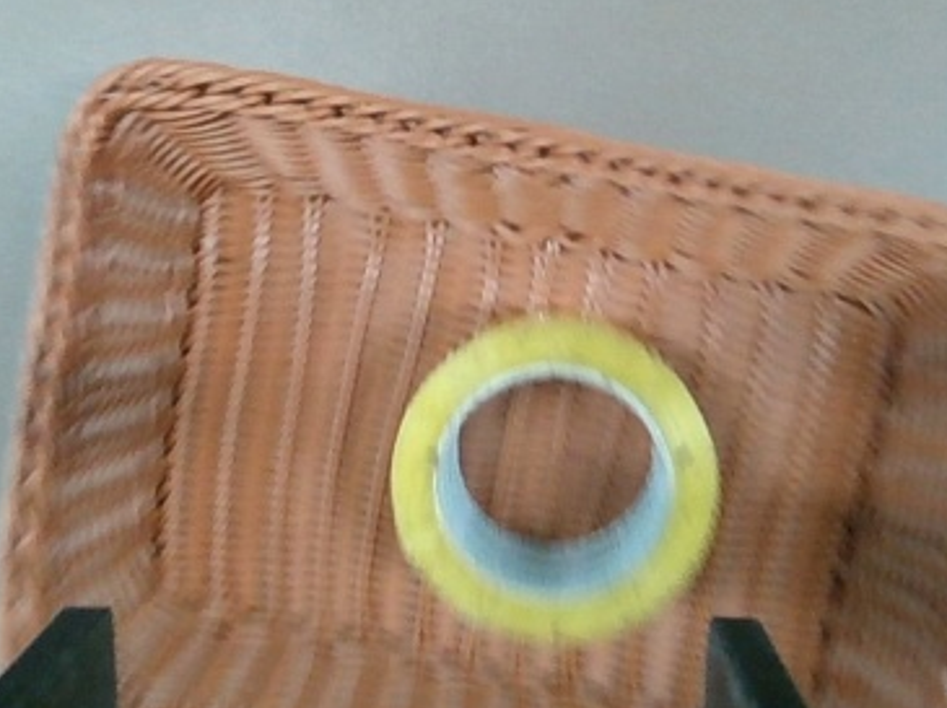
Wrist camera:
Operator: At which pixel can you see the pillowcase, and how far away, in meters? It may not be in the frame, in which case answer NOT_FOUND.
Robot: NOT_FOUND
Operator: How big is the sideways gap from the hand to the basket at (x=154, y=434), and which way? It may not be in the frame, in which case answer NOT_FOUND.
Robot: 0.119 m to the left
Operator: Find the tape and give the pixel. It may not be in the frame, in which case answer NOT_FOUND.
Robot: (x=553, y=478)
